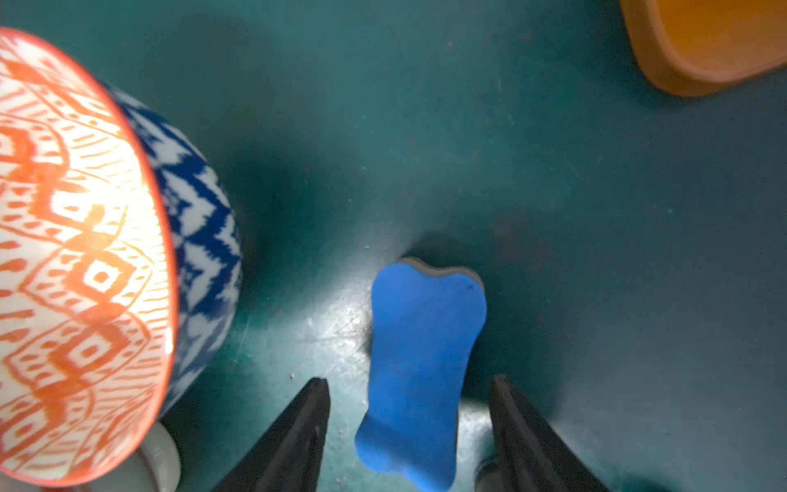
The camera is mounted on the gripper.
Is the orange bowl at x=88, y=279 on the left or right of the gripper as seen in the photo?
Left!
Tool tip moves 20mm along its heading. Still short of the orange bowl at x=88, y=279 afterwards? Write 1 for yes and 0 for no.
1
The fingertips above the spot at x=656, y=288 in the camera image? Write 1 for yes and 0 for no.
0
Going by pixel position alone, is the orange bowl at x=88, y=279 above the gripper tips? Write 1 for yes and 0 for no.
1
